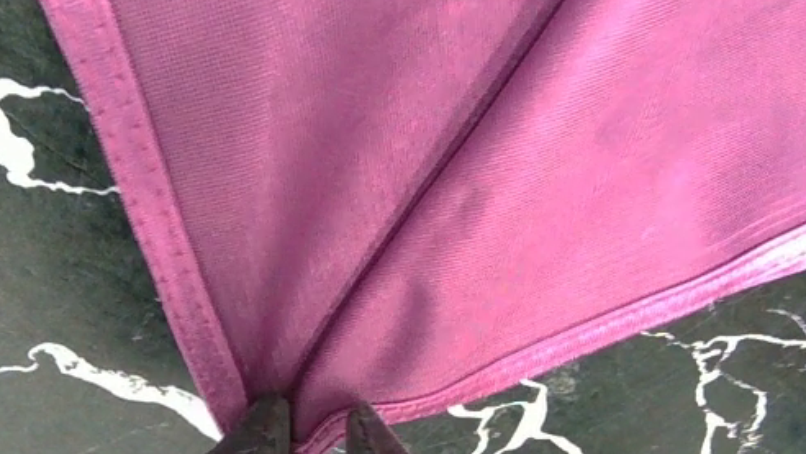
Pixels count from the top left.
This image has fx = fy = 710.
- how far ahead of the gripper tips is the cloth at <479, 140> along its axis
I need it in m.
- 0.023 m
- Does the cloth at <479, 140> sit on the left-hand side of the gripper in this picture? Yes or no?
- No
